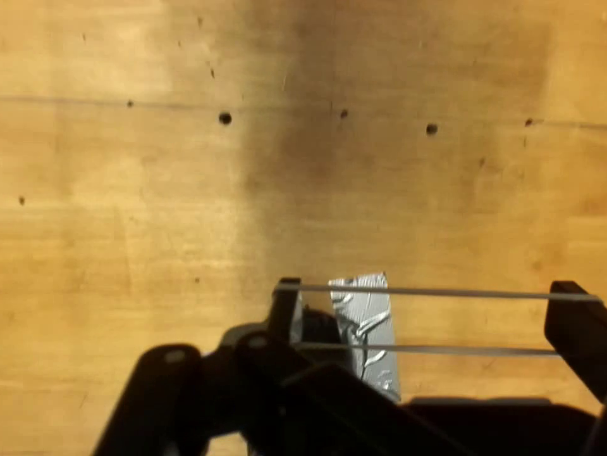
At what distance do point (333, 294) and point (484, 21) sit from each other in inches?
9.49

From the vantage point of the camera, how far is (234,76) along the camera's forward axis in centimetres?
34.5

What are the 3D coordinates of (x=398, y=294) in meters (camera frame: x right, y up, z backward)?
(0.082, -0.057, -0.394)

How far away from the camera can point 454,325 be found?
401 mm

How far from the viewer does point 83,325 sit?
0.402 metres

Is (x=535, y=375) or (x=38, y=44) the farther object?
(x=535, y=375)

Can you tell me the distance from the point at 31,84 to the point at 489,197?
0.353 metres

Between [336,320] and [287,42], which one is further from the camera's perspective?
[336,320]

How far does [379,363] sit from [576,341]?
28.8 cm

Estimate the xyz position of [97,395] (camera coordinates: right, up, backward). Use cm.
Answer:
(-17.8, -14.5, -41.7)

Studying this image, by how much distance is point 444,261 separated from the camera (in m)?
0.385

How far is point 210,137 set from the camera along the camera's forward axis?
1.175ft

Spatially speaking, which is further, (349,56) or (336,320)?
(336,320)

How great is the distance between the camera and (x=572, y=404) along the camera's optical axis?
42.1cm

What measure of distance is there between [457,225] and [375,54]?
0.151 m

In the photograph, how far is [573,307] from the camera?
0.138 metres

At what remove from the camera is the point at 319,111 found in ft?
1.152

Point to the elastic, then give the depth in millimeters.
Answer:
(469, 294), 385 millimeters
